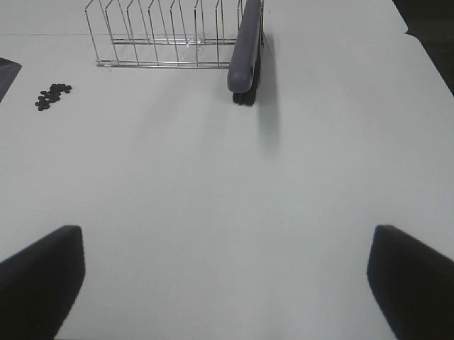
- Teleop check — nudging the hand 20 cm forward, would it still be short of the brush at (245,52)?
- Yes.
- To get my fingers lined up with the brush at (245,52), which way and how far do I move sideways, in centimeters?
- Right by 3.0 cm.
